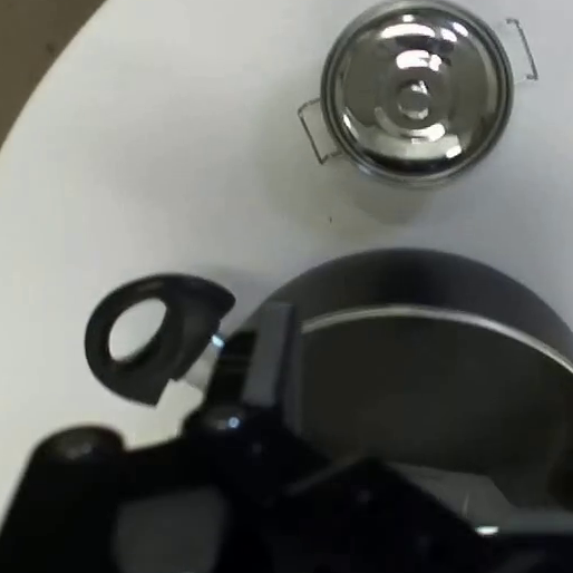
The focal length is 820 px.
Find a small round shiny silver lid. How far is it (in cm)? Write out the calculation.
Location: (418, 81)
Opposite edges: (320, 83), (510, 95)
Span in the image = √((510 - 320)² + (95 - 83)²) = 190 px
Physical span ≈ 9.7 cm
Depth = focal length × physical span / span in the image = 820 × 9.7 / 190 = 41.9 cm
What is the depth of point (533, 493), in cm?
50.3
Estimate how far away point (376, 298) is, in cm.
40.7
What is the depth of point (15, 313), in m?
0.542
